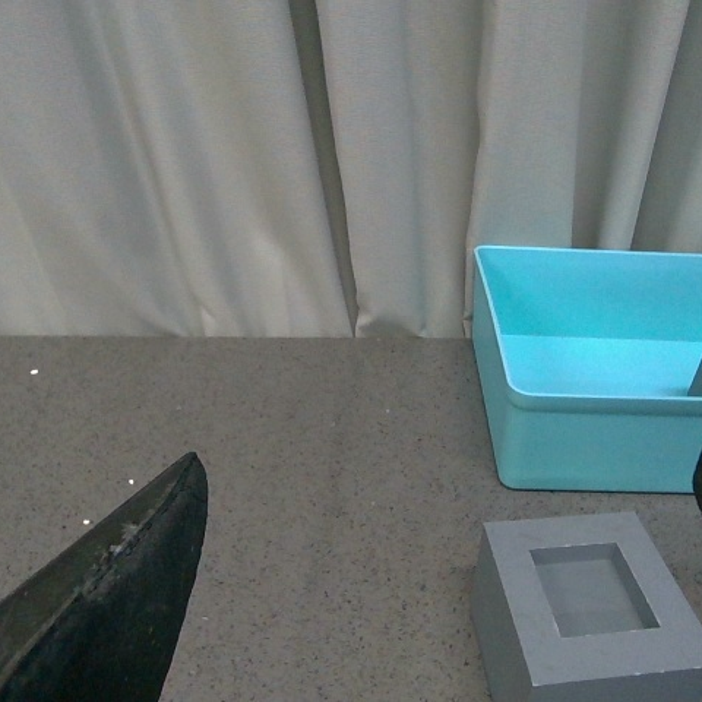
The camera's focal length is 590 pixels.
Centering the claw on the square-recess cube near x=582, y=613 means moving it 8.9 cm right and 19.4 cm down.
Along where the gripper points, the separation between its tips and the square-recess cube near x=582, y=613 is 11.3 cm.
